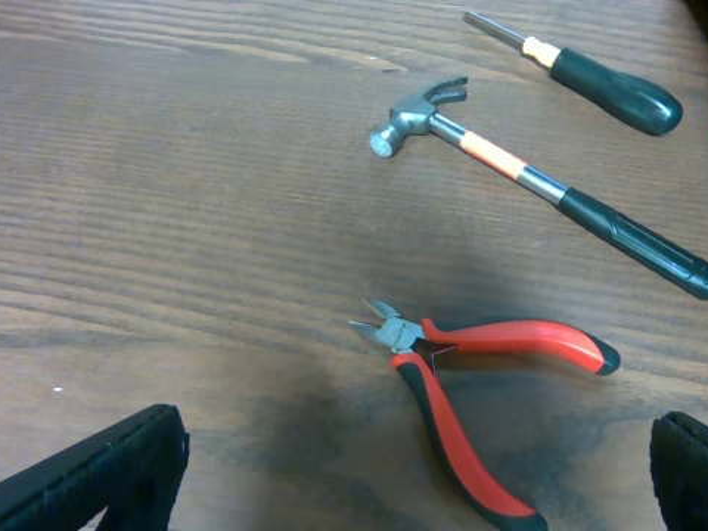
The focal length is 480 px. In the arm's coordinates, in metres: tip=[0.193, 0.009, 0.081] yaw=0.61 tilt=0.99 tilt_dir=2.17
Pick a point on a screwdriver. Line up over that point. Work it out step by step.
Screwdriver: at (634, 101)
Going straight down, the gripper lands at: (412, 487)
Error right in the image ≈ 0.116 m
Error up in the image ≈ 0.190 m
Image right, in the arm's axes = (cos(yaw), sin(yaw)) = (cos(0.61), sin(0.61)) = (0.820, 0.573)
Image up, in the arm's axes = (-sin(yaw), cos(yaw)) = (-0.573, 0.820)
Move = error right × image right + error up × image up = 0.116 × (0.820, 0.573) + 0.190 × (-0.573, 0.820) = (-0.014, 0.222) m
Target = tip + move = (0.193, 0.009) + (-0.014, 0.222) = (0.179, 0.231) m
Length of the move = √((-0.014)² + 0.222²) = 0.222 m
Lined up before the move (within 0.02 m)? 0.222 ≥ 0.02, so no
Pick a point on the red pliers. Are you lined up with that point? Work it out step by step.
Red pliers: at (516, 337)
Going straight down, the gripper lands at: (412, 487)
Error right in the image ≈ 0.041 m
Error up in the image ≈ 0.055 m
Image right, in the arm's axes = (cos(yaw), sin(yaw)) = (cos(0.61), sin(0.61)) = (0.820, 0.573)
Image up, in the arm's axes = (-sin(yaw), cos(yaw)) = (-0.573, 0.820)
Move = error right × image right + error up × image up = 0.041 × (0.820, 0.573) + 0.055 × (-0.573, 0.820) = (0.002, 0.069) m
Target = tip + move = (0.193, 0.009) + (0.002, 0.069) = (0.195, 0.078) m
Length of the move = √(0.002² + 0.069²) = 0.069 m
Lined up (within 0.02 m)? 0.069 ≥ 0.02, so no
